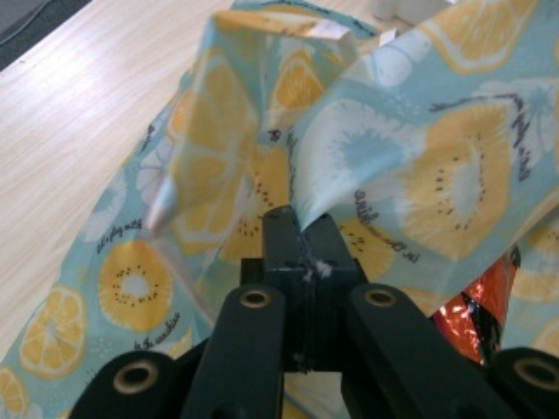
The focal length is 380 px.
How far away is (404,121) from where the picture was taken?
0.117 meters

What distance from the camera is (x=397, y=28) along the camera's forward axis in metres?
0.291

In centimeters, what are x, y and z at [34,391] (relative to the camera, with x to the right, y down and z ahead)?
(-14.0, 10.4, 20.8)

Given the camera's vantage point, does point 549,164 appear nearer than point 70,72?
Yes

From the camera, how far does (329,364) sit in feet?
0.272

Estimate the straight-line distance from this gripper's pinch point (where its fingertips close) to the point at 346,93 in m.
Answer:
0.048

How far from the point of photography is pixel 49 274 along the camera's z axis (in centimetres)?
24.7

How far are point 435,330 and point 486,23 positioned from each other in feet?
0.356

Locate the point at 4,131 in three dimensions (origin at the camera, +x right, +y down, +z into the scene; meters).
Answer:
(-0.219, -0.062, 0.290)

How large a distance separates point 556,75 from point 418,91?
4.5cm

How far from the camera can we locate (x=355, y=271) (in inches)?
3.14

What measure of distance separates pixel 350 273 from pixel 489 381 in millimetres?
30

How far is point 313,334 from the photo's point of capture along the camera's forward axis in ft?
0.268

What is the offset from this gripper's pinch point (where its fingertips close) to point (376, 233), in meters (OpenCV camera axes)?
(0.025, 0.000, 0.003)

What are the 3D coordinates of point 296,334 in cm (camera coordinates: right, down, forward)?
(0.3, 2.7, 8.2)

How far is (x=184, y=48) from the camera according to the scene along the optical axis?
0.999ft

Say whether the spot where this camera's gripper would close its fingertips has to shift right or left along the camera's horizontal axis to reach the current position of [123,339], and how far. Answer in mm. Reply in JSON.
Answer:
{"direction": "left", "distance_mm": 91}

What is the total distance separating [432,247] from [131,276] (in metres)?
0.157

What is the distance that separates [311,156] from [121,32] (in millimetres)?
279

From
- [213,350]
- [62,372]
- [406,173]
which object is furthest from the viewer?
[62,372]

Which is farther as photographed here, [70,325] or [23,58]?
[23,58]

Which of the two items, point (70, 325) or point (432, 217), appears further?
point (70, 325)

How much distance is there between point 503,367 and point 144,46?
1.086 feet

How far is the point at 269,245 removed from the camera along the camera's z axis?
0.091 metres

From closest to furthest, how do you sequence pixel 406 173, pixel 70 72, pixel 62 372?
pixel 406 173 → pixel 62 372 → pixel 70 72

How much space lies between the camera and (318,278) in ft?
0.261

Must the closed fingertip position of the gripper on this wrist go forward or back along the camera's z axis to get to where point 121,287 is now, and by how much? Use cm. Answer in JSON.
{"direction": "forward", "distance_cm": 9.3}
